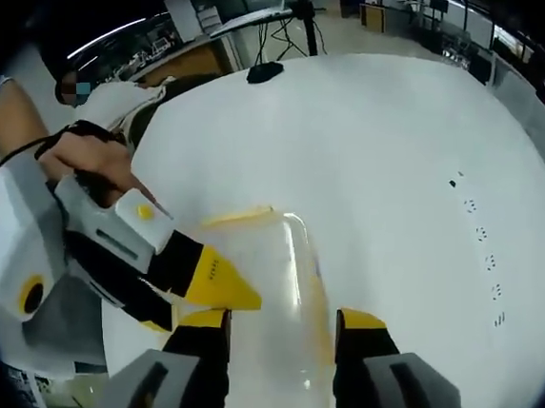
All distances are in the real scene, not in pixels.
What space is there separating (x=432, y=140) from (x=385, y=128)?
0.284 ft

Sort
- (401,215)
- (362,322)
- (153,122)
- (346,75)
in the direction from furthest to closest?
1. (153,122)
2. (346,75)
3. (401,215)
4. (362,322)

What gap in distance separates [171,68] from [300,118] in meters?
1.787

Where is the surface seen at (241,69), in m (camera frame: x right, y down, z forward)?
(-0.300, -1.264, 1.564)

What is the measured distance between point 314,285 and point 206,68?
1893mm

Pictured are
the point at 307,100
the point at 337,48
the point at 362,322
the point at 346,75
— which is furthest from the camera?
the point at 337,48

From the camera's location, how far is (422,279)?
0.159 meters

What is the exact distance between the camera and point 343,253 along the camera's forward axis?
7.72 inches

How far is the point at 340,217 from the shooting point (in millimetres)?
216

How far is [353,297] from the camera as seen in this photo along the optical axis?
6.75 inches

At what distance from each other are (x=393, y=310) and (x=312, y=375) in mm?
103

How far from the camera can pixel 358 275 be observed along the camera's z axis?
0.181 m

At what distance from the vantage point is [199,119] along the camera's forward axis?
0.393 m

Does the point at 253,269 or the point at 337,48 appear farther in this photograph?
the point at 337,48

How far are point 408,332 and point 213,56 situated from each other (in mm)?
1957

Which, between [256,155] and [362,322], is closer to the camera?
[362,322]

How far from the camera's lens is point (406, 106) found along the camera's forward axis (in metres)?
0.289

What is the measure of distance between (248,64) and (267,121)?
176.2 cm

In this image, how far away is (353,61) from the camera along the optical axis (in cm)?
41.2

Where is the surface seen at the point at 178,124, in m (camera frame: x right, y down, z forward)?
(-0.222, -0.190, 0.411)

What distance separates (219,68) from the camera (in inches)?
56.76

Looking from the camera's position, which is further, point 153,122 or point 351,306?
point 153,122

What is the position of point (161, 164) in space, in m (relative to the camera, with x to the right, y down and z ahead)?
(-0.218, -0.080, 0.347)
